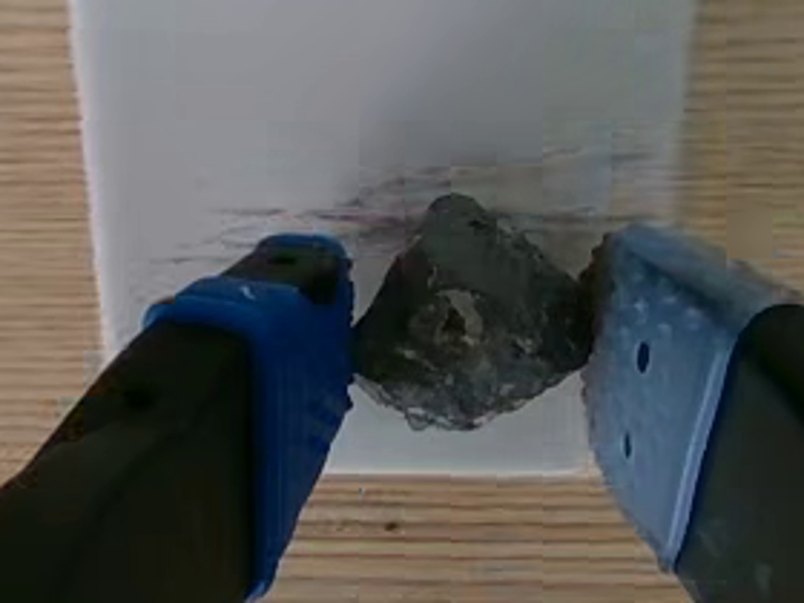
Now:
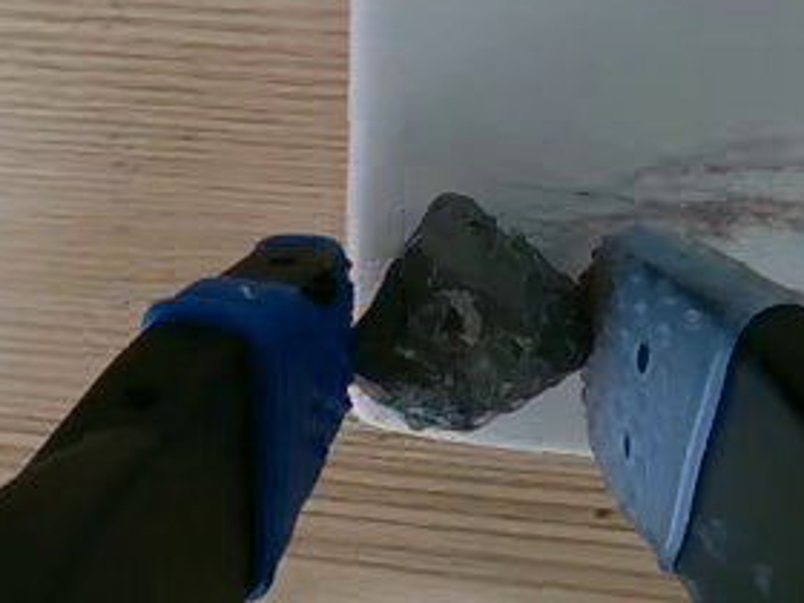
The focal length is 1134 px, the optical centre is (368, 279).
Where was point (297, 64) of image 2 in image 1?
[42, 101]
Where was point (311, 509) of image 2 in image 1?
hidden
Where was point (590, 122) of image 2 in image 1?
[318, 144]
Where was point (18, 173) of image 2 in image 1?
out of view
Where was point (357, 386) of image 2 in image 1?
on the gripper
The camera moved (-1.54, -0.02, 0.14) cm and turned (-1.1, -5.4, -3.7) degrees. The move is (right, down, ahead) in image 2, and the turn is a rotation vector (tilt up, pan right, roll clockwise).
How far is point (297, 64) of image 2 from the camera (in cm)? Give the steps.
Match in image 1: (42, 101)
Lens distortion: small
Without the rotation = (42, 101) rotated by (1.1, 5.4, 3.7) degrees = (167, 66)
Disparity in x = 167 - 297 = -130 px
Pixels from centre = 167 - 368 = -201 px
Depth = (focal length * move right - pixels from centre * move ahead) / disparity = (1134 * (-1.54) - (-201) * 0.14) / (-130) = (-1746.36 - (-28.14)) / (-130) = -1718.22 / (-130) = 13.2 cm
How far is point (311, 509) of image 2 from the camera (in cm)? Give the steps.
Match in image 1: hidden, so can't triangulate
Depth by eye ≈ 15.6 cm
